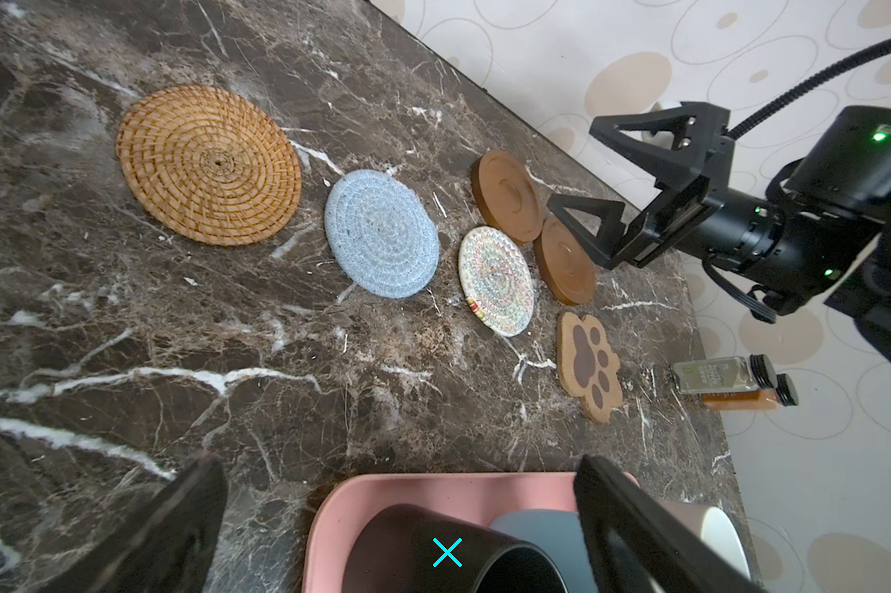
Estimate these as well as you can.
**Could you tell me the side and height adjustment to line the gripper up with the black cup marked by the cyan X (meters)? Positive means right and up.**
+0.023, -0.099

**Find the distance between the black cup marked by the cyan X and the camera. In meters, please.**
0.170

